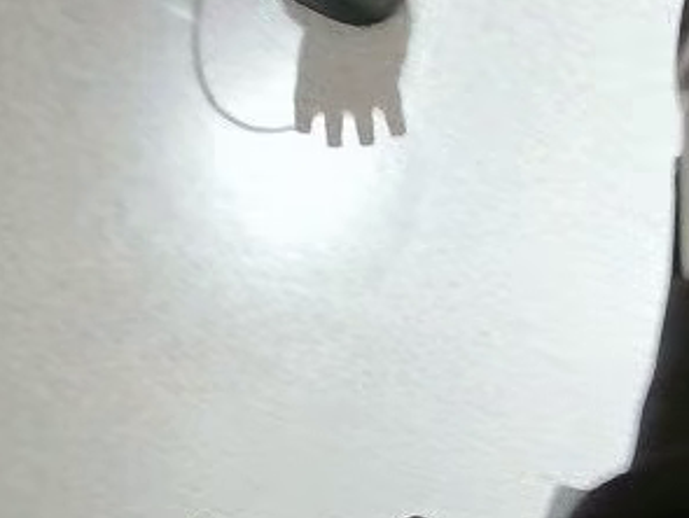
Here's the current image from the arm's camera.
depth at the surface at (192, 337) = 24.0 inches
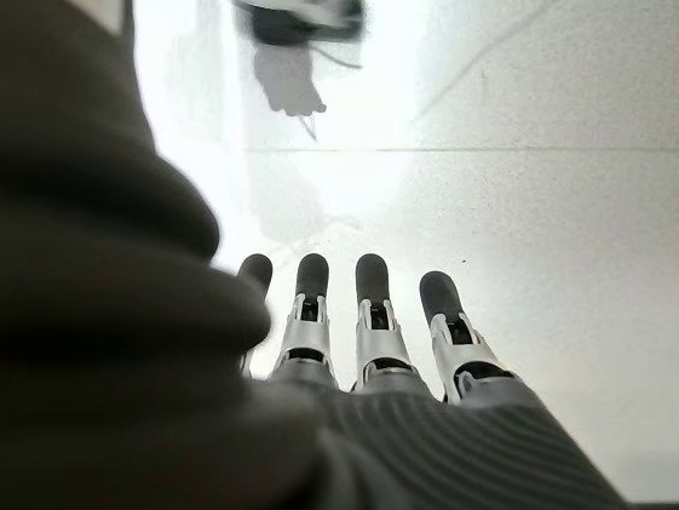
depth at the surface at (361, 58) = 20.7 inches
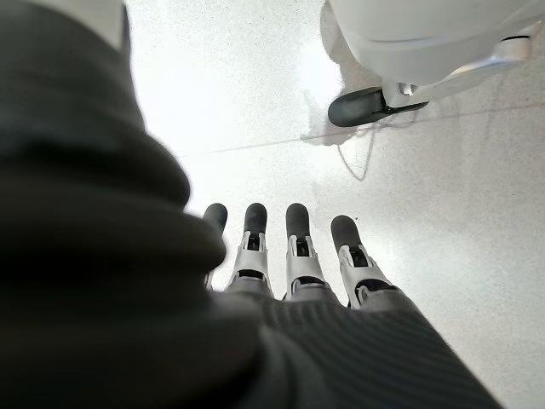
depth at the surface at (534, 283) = 18.2 inches
